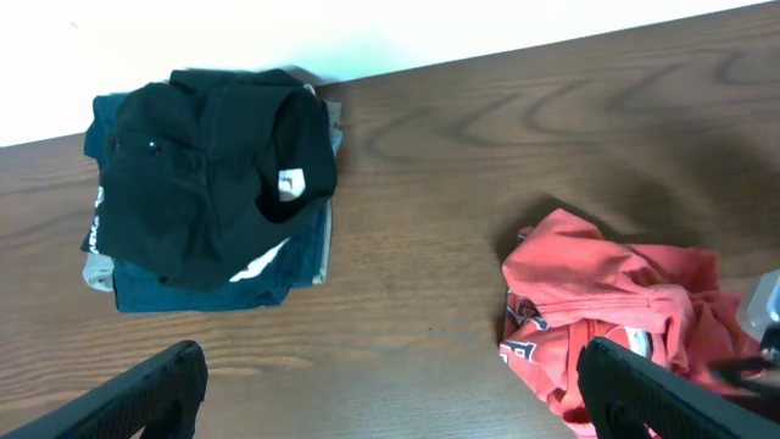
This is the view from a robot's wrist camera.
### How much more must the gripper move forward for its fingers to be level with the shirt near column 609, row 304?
It's 19.6 centimetres.

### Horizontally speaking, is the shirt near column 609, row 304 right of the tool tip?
yes

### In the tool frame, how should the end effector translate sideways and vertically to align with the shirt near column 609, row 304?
You'd move 18.3 centimetres right and 13.8 centimetres down.

